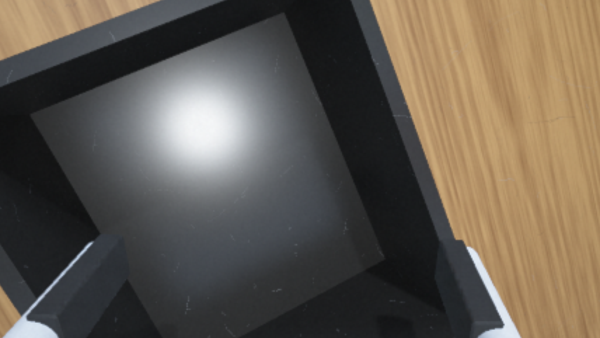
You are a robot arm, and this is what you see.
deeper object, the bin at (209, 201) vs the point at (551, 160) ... the point at (551, 160)
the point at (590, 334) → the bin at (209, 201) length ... 26.6 cm
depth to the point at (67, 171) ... 20.9 cm
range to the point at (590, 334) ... 29.2 cm
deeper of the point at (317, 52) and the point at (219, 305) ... the point at (219, 305)
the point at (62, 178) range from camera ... 20.3 cm
